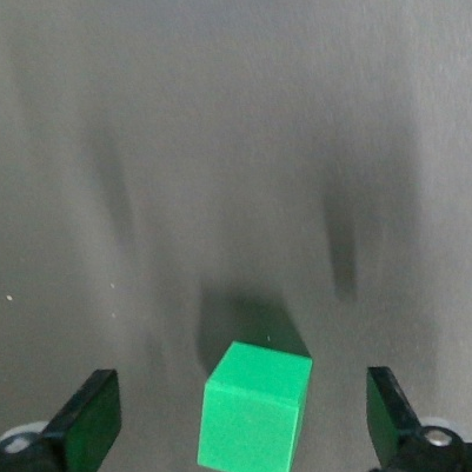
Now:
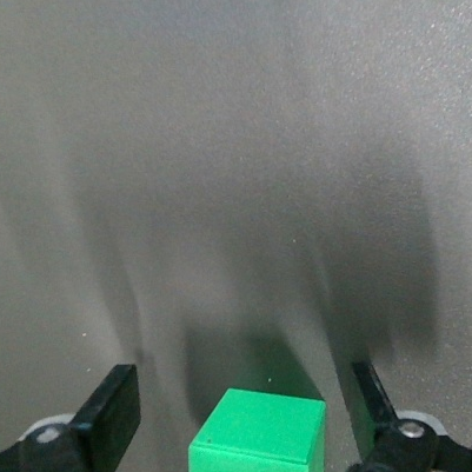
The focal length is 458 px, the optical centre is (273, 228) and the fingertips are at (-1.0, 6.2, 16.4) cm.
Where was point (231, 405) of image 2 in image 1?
[236, 354]
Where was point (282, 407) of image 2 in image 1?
[277, 361]
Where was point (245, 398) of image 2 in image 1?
[247, 348]
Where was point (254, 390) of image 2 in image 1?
[254, 344]
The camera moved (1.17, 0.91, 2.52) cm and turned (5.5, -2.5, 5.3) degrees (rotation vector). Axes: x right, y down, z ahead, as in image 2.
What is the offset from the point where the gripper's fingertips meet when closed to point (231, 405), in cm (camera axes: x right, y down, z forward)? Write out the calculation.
Same point in image 1: (236, 354)
Lens distortion: small
Without the rotation = (236, 354) rotated by (-5.5, 2.5, -5.3) degrees = (269, 404)
Shift in x = 269 - 231 = 38 px
Pixels from centre = 269 - 273 = -4 px
Depth = (focal length * move right - pixels from centre * move ahead) / shift = (458 * 1.17 - (-4) * 2.52) / 38 = (535.86 - (-10.08)) / 38 = 545.94 / 38 = 14.4 cm
Right of the camera = (x - centre x) * depth / focal length = (231 - 273) * 14.4 / 458 = -1.3 cm
Down from the camera = (y - centre y) * depth / focal length = (405 - 228) * 14.4 / 458 = 5.6 cm
Offset = (right, down, depth) - fingertips = (-1.3, 5.6, 14.4) - (-1.0, 6.2, 16.4) = (-0.3, -0.6, -2.0) cm
If I closed now, would that point be between the fingertips? yes
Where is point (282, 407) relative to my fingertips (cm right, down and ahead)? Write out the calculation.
Same point in image 1: (277, 361)
Lens distortion: small
Without the rotation = (277, 361) rotated by (-5.5, 2.5, -5.3) degrees = (312, 409)
Shift in x = 312 - 282 = 30 px
Pixels from centre = 312 - 273 = 39 px
Depth = (focal length * move right - pixels from centre * move ahead) / shift = (458 * 1.17 - 39 * 2.52) / 30 = (535.86 - 98.28) / 30 = 437.58 / 30 = 14.6 cm
Right of the camera = (x - centre x) * depth / focal length = (282 - 273) * 14.6 / 458 = 0.3 cm
Down from the camera = (y - centre y) * depth / focal length = (407 - 228) * 14.6 / 458 = 5.7 cm
Offset = (right, down, depth) - fingertips = (0.3, 5.7, 14.6) - (-1.0, 6.2, 16.4) = (1.3, -0.5, -1.8) cm
If I closed now, would that point be between the fingertips? yes
